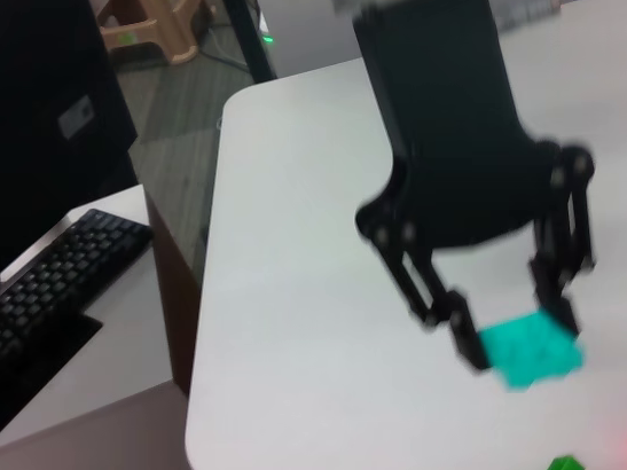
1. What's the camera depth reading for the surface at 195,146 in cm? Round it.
About 197 cm.
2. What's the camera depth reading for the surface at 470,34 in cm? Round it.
About 23 cm.
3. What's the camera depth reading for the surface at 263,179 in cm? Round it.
About 56 cm.
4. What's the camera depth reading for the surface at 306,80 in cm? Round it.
About 65 cm.
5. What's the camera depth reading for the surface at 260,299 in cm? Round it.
About 47 cm.
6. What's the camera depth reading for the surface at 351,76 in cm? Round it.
About 63 cm.
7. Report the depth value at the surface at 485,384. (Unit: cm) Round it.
About 38 cm.
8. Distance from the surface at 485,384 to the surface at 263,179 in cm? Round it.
About 26 cm.
